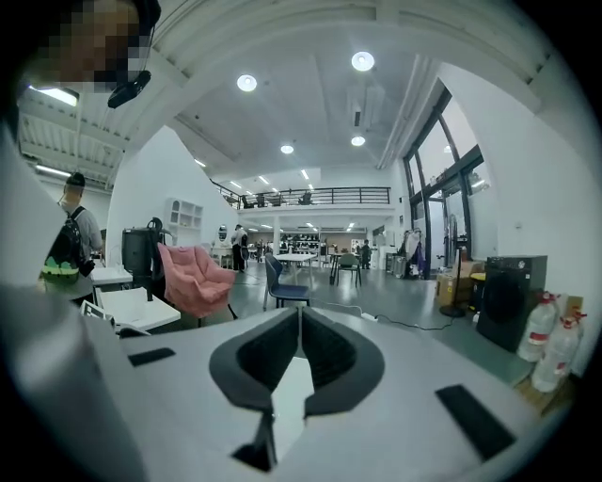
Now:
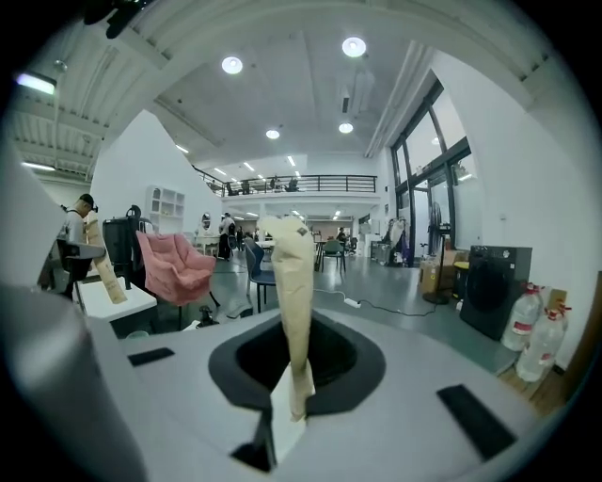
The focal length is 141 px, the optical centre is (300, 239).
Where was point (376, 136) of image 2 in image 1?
[388, 147]
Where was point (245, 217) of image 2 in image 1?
[260, 229]
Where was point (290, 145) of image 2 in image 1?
[303, 159]
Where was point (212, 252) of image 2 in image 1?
[227, 263]
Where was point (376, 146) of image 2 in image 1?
[389, 157]
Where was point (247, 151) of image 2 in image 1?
[262, 165]
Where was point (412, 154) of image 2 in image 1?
[425, 164]
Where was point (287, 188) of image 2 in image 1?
[301, 201]
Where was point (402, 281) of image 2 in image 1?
[418, 293]
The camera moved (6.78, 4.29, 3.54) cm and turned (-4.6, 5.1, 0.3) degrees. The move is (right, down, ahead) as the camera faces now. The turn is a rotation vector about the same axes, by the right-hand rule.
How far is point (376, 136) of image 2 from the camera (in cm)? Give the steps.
In image 1: (388, 147)
Lens distortion: too large to triangulate
Depth ~ 409.9 cm
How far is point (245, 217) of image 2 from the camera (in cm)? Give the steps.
In image 1: (260, 229)
Lens distortion: small
With the camera's turn undone = (260, 229) rotated by (4.6, -5.1, -0.3) degrees = (246, 217)
Parallax in x = 246 - 245 = 1 px, too small to triangulate
Depth ~ 812.4 cm
